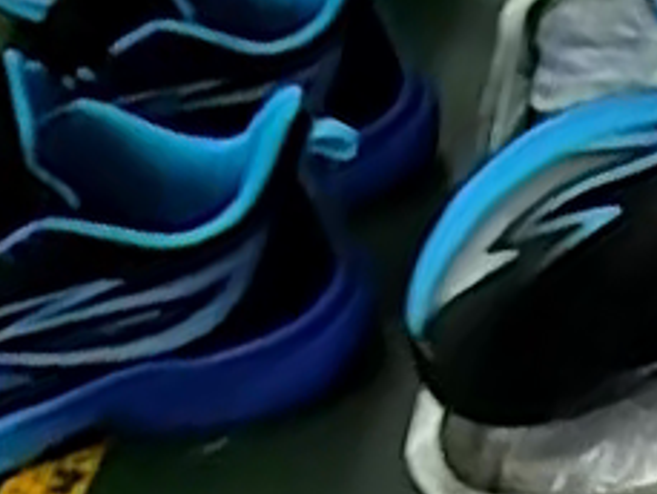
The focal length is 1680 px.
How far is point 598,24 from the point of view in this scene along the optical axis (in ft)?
2.587

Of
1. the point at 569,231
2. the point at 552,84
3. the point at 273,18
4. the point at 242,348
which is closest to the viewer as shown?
the point at 569,231

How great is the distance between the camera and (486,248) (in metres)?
0.570

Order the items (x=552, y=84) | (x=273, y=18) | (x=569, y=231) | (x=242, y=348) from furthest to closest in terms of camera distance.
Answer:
(x=273, y=18), (x=552, y=84), (x=242, y=348), (x=569, y=231)

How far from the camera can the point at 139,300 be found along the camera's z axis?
0.710 metres

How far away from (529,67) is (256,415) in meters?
0.225

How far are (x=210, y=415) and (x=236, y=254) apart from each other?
8.2cm

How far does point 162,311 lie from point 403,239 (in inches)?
9.23

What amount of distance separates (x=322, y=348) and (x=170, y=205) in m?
0.102

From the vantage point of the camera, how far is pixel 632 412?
60.3 centimetres

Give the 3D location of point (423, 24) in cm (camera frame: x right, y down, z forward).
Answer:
(6.6, -15.5, 117.4)

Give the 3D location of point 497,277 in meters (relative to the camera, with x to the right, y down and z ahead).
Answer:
(0.057, 0.010, 0.571)

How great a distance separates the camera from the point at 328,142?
2.289 ft

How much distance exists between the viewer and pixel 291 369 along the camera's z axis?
0.726 metres

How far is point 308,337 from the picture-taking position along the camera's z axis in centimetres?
72.0

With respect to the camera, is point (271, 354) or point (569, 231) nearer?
point (569, 231)

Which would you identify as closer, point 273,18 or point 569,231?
point 569,231

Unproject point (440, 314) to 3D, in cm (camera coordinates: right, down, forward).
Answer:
(3.8, 2.3, 57.5)

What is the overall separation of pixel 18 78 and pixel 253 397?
16.5 centimetres

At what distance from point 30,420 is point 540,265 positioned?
0.269m

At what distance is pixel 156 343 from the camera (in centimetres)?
71.9

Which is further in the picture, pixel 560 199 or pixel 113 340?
pixel 113 340

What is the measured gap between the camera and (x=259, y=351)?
71.9cm
